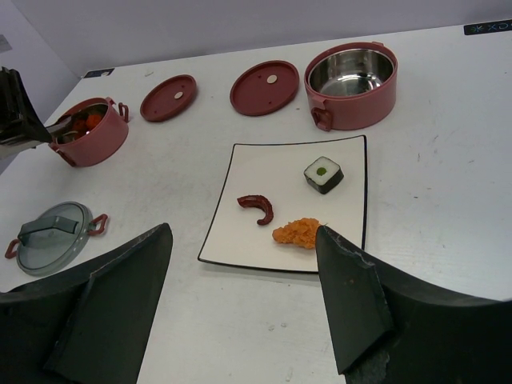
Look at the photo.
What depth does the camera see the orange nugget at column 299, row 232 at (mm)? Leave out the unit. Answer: 382
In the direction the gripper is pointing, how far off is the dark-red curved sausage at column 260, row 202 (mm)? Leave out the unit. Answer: 199
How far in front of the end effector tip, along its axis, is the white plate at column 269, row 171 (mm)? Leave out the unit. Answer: 263
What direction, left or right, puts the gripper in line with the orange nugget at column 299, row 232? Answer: right
